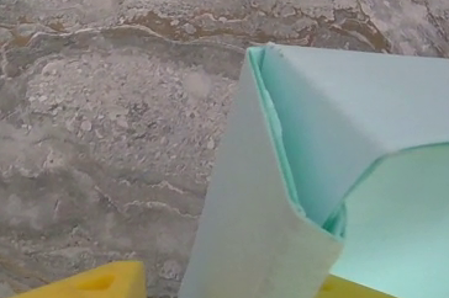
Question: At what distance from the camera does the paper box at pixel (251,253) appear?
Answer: 7.0cm

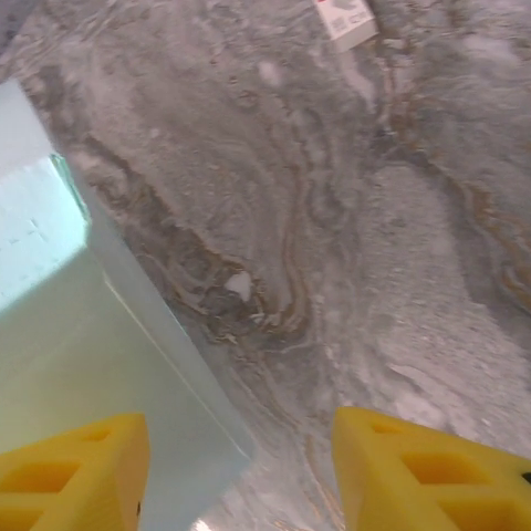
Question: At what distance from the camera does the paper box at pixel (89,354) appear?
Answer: 9.1cm

